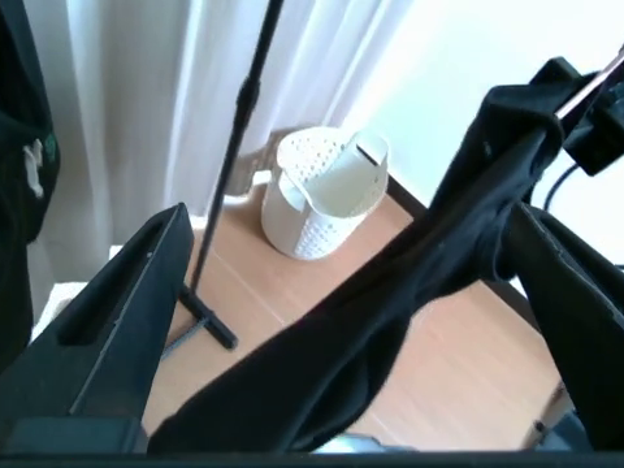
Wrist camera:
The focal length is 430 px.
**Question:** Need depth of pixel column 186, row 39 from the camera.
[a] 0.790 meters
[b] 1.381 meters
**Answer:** a

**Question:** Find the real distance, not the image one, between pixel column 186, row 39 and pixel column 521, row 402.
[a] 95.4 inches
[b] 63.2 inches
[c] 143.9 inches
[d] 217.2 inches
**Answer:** b

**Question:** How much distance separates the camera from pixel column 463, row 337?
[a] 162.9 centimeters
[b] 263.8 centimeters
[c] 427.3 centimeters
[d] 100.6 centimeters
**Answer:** a

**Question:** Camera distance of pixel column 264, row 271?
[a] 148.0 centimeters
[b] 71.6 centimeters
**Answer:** a

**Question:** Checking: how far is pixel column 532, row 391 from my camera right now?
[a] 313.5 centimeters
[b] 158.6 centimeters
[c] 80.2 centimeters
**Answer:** b

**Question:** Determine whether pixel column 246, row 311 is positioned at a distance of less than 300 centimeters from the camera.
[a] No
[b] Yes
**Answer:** b

